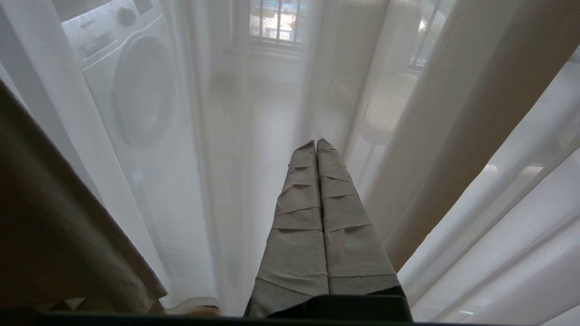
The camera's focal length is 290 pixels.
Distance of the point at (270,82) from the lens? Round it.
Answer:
39 cm
